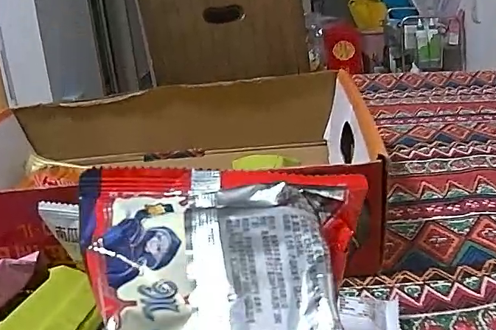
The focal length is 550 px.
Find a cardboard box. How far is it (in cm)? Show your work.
Pixel: (218, 26)
Endpoints: (144, 34), (304, 17)
Span in the image = sqrt((304 - 144)^2 + (34 - 17)^2) = 161 px
True span ≈ 37.4 cm
Distance from the camera = focal length * true span / span in the image = 550 * 37.4 / 161 = 127.8 cm
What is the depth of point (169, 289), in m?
0.131
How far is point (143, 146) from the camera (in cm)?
51.6
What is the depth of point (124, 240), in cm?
14.4
